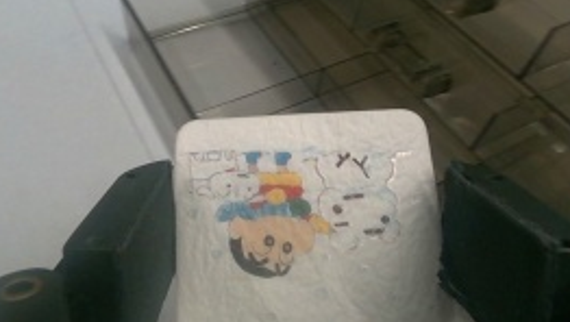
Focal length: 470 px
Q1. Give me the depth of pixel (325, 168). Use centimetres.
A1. Approximately 8.8 centimetres

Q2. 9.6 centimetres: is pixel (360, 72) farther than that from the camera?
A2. Yes

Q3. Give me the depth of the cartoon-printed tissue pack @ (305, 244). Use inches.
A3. Approximately 3.4 inches

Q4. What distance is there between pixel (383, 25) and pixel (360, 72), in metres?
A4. Approximately 0.029 metres

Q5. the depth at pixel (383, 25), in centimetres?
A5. Approximately 17.5 centimetres

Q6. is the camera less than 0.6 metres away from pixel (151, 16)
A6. Yes

